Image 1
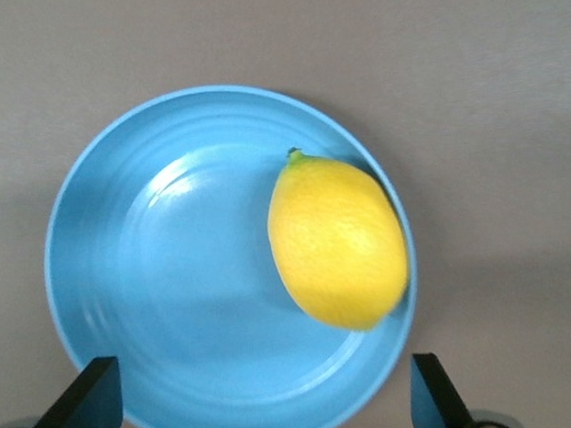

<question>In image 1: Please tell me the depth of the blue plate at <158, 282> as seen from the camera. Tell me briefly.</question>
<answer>That's 27.2 centimetres.</answer>
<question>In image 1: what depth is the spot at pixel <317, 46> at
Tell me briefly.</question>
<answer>25.4 centimetres.</answer>
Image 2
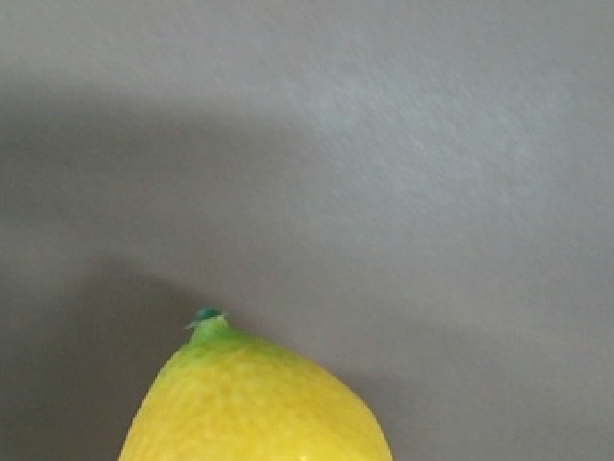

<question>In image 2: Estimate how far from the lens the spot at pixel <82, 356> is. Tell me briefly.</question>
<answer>Approximately 20.3 centimetres.</answer>
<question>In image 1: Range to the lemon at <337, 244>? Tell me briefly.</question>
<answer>20.6 centimetres, roughly.</answer>
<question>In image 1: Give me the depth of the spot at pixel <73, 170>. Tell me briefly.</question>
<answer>It's 23.7 centimetres away.</answer>
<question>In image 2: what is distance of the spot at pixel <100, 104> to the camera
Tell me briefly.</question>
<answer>Depth: 19.5 centimetres.</answer>
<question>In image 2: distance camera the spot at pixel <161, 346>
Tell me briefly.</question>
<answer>The spot at pixel <161, 346> sits about 20.5 centimetres away.</answer>
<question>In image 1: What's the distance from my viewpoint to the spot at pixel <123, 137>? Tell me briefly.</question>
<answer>Roughly 24.0 centimetres.</answer>
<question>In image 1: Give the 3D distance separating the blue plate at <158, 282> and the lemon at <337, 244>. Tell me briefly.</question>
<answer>Just about 11.5 centimetres.</answer>
